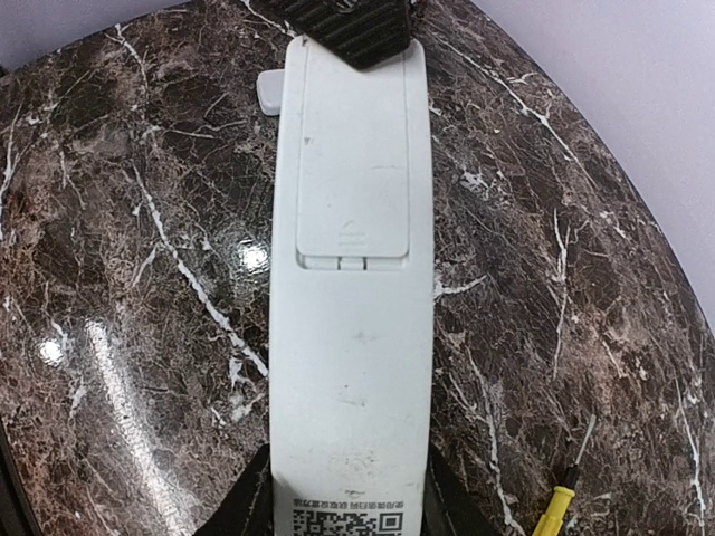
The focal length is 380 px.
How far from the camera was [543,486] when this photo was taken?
0.246 metres

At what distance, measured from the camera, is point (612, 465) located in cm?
25.8

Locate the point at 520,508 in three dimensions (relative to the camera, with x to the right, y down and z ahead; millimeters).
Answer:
(135, 187, 237)

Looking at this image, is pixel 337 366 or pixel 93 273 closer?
pixel 337 366

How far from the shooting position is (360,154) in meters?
0.081

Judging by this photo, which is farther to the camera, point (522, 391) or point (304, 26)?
point (522, 391)

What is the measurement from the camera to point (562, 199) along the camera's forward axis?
13.92 inches

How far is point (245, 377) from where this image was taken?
248 millimetres

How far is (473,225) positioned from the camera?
32.2 cm

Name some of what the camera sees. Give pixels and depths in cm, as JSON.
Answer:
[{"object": "cover", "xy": [358, 155], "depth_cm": 8.1}]

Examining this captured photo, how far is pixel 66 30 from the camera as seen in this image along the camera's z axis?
337mm

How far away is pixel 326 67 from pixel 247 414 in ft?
0.730

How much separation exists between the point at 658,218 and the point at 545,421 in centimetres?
34.3

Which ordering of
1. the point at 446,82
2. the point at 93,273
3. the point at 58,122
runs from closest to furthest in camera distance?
1. the point at 93,273
2. the point at 58,122
3. the point at 446,82

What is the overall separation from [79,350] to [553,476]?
0.383 m

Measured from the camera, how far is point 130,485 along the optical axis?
0.205 m

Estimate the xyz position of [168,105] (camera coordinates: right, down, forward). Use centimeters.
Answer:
(-17.4, -15.9, 32.2)

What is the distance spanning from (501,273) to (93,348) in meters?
0.331
